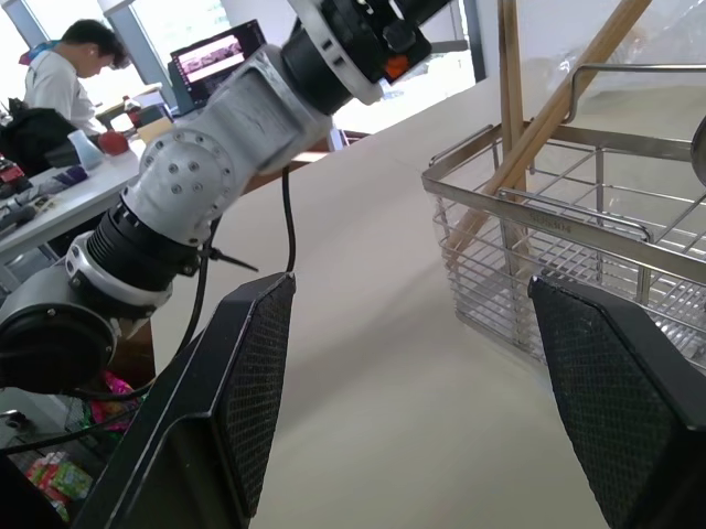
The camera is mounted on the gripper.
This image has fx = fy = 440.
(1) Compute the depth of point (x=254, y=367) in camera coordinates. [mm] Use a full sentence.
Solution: The camera is separated from point (x=254, y=367) by 71 millimetres.
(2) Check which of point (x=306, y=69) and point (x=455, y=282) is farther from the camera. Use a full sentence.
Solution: Between point (x=306, y=69) and point (x=455, y=282), the greater distance from the camera belongs to point (x=455, y=282).
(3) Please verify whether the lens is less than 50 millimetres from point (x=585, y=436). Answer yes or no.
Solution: no
